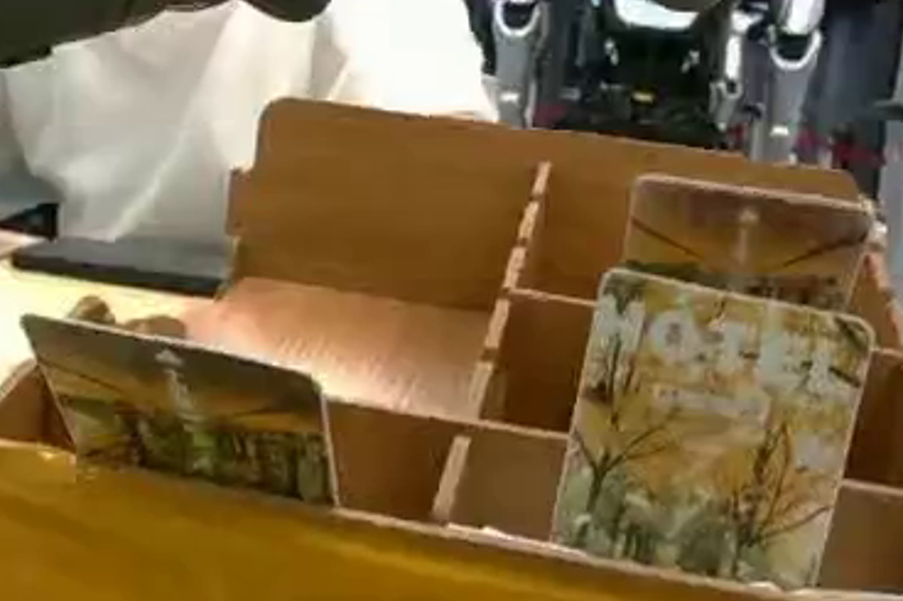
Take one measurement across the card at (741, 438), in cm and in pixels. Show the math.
Actual size ≈ 5.3 cm
Endpoints: (576, 404), (842, 460)
Apparent size = √((842 − 576)² + (460 − 404)²) = 272 px
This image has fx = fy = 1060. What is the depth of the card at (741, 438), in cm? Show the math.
Depth = focal length × actual size ÷ apparent size = 1060 × 5.3 ÷ 272 = 20.7 cm
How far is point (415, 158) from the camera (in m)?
0.33
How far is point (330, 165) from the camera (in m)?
0.34
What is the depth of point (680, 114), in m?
2.11
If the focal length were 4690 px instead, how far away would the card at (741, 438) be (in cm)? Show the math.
Depth = focal length × actual size ÷ apparent size = 4690 × 5.3 ÷ 272 = 91.4 cm
